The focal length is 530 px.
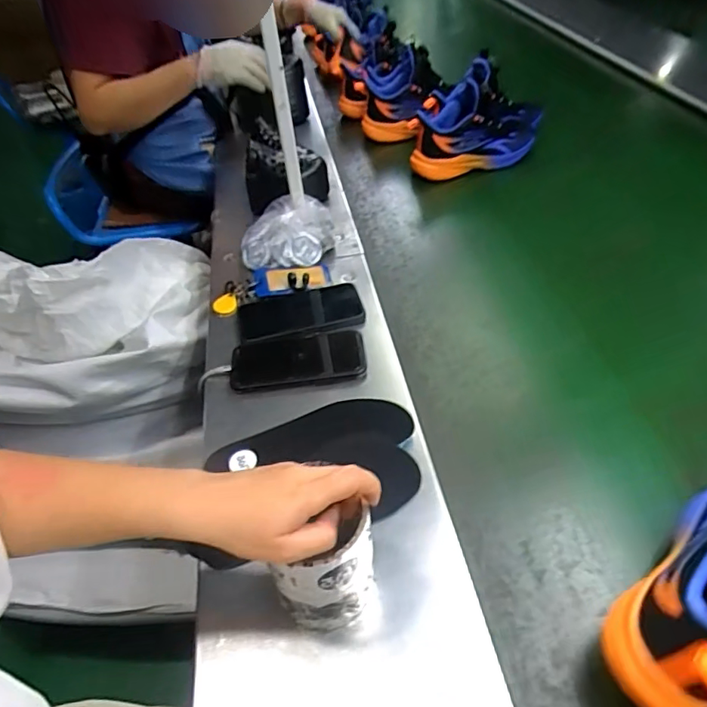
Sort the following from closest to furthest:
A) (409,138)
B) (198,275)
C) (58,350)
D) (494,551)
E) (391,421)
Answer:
1. (494,551)
2. (391,421)
3. (58,350)
4. (198,275)
5. (409,138)

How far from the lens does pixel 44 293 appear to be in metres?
0.81

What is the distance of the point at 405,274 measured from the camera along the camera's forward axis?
81.3 cm

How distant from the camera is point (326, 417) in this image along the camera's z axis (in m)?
0.57

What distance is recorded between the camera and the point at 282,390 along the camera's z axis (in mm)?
630

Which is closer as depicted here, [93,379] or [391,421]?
[391,421]

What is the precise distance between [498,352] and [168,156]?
908 mm

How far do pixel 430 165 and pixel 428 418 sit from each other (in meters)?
0.60

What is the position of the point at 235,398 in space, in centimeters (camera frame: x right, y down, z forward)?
(-14.3, 5.4, 63.5)

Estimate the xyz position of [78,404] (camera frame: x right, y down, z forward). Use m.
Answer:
(-0.433, 0.080, 0.827)

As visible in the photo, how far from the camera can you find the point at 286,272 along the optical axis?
0.77 m

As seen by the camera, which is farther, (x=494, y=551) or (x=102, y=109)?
(x=102, y=109)

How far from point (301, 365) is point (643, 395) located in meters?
0.40

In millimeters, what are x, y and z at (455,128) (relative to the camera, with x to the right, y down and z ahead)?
(188, -416, 974)

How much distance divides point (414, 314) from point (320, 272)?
0.534ft

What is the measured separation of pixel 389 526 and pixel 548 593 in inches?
5.82

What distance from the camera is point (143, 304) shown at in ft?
3.11

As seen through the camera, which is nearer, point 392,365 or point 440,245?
point 392,365

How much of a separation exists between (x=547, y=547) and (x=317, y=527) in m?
0.25

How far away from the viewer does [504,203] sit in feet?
3.02

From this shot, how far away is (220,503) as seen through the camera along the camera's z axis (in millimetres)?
344

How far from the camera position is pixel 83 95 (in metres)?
1.02

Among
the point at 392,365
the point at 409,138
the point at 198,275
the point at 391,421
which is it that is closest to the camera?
the point at 391,421
